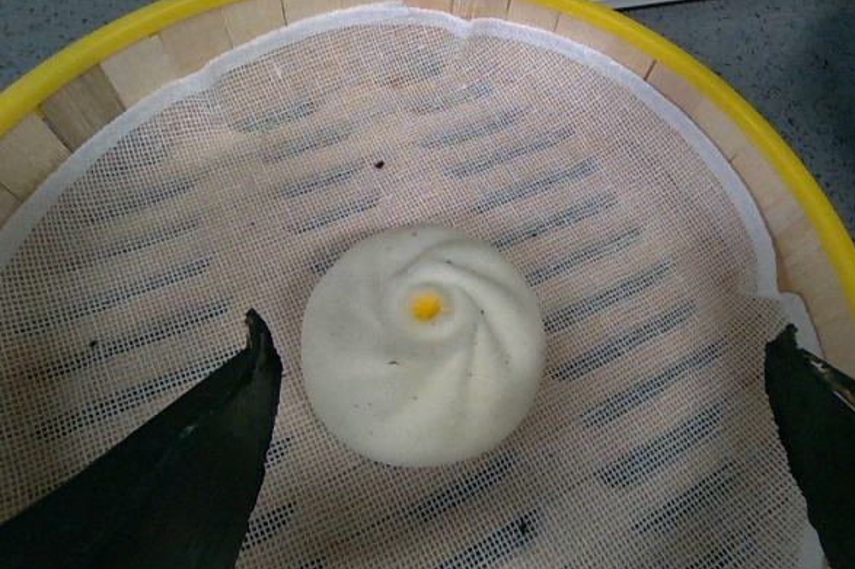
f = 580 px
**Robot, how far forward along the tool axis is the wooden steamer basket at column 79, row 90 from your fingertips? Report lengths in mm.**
roughly 66 mm

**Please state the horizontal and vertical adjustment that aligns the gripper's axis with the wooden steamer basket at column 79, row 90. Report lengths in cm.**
10.6 cm left; 2.9 cm up

